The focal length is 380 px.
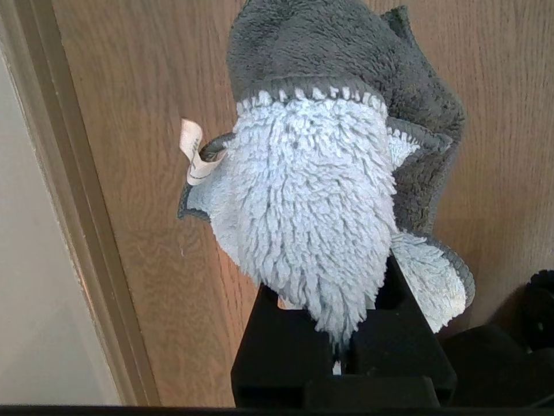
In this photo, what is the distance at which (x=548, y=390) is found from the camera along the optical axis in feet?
1.02

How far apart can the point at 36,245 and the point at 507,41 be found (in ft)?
1.77

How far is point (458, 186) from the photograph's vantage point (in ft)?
1.51

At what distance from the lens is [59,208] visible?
424 millimetres

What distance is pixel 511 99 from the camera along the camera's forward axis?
416 mm

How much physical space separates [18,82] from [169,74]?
0.14 meters

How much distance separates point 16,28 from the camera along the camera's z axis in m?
0.36

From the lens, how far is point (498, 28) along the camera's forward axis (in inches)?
15.25

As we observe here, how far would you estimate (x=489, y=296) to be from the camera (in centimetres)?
53.2

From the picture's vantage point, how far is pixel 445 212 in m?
0.48

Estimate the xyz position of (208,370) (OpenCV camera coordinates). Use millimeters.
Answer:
(-110, 262, 607)

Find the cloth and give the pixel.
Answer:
(307, 197)

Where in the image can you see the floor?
(526,116)

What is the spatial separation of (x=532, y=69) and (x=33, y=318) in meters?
0.59

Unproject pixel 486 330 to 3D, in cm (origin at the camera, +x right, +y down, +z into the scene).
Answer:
(27.8, 16.2, 48.3)

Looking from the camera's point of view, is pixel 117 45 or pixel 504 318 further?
pixel 504 318

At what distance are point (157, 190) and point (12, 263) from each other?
0.17 meters

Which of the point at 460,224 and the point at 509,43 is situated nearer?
the point at 509,43

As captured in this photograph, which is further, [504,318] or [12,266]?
[504,318]
